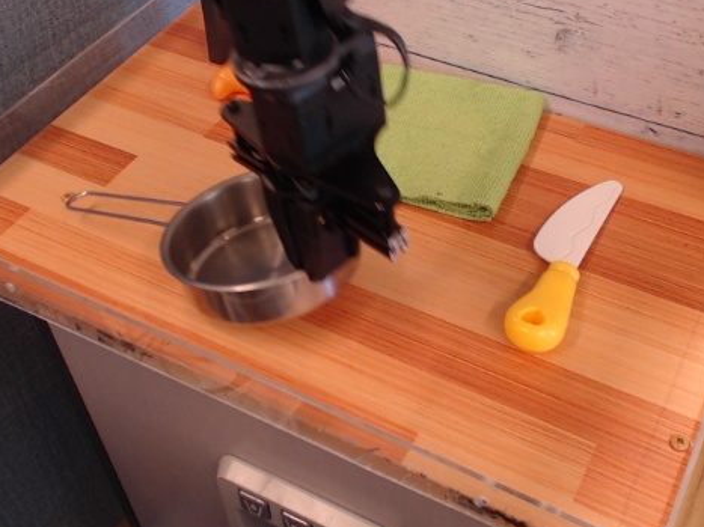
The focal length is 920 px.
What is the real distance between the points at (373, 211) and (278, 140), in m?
0.05
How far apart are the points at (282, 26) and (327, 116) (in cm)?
4.5
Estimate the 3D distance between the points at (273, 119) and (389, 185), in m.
0.05
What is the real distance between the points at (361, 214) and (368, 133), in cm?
3.4
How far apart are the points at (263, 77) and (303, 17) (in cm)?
2.6
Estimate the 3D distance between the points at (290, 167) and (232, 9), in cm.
6.8
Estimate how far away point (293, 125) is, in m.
0.34
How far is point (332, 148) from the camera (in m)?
0.36
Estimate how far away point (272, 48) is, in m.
0.33
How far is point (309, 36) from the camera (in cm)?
32.8
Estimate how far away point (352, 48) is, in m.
0.35
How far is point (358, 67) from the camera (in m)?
0.35
